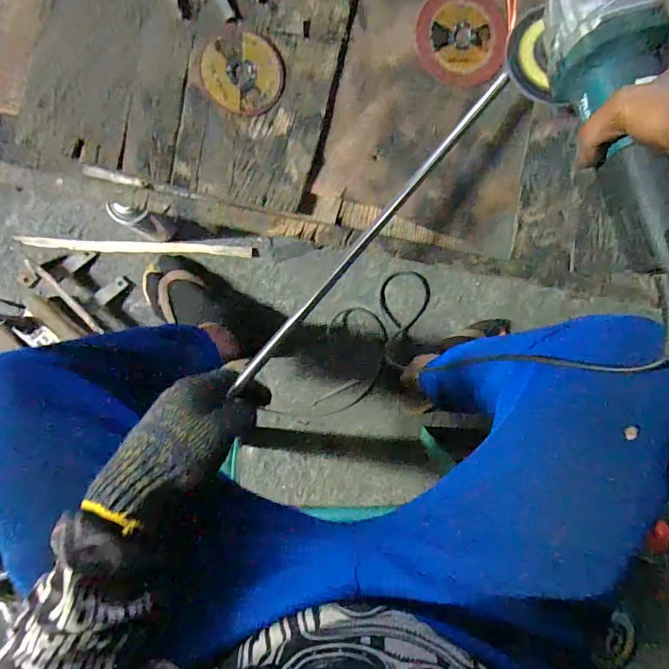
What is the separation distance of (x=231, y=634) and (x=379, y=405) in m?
0.550

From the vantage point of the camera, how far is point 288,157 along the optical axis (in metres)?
0.422

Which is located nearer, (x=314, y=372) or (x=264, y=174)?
(x=264, y=174)

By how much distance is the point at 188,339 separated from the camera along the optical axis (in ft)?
1.827

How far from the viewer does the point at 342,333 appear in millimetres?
845

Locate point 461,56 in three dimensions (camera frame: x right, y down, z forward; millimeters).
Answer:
(124, -271, 440)

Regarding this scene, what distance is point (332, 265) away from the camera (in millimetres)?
824

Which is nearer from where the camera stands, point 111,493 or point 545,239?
point 111,493

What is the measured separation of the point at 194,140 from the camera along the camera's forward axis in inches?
15.82

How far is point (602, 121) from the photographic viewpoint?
0.321 metres

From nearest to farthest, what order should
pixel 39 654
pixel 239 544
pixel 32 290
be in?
pixel 39 654 → pixel 239 544 → pixel 32 290

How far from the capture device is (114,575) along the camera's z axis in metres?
0.305

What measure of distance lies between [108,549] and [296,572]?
0.152m

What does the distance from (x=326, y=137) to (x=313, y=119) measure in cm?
2.0

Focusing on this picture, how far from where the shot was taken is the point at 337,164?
43.4 cm

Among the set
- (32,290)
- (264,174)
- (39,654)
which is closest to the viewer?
(39,654)

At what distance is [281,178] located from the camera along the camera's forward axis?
1.389 feet

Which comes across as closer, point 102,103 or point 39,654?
point 39,654

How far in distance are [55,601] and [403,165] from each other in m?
0.446

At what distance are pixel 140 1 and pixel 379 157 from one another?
0.240 meters

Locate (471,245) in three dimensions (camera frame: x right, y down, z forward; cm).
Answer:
(14.0, -9.0, 45.9)

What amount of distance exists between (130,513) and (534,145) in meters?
0.485

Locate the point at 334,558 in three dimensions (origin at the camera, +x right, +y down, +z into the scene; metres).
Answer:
(0.000, 0.194, 0.390)
